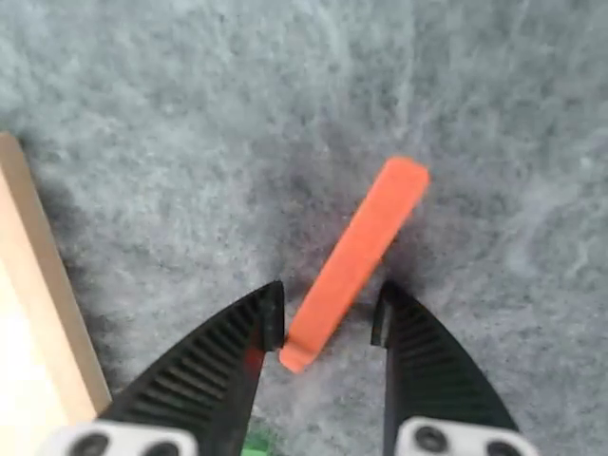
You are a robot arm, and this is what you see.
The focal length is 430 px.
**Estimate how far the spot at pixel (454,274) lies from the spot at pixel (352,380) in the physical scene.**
45mm

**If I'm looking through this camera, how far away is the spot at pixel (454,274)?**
115mm

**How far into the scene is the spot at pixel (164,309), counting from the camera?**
122mm

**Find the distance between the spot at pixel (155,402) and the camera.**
80mm

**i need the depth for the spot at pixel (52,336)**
115mm

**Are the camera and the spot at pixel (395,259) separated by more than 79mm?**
yes

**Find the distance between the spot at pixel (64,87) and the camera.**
100mm

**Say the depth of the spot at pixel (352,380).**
129mm

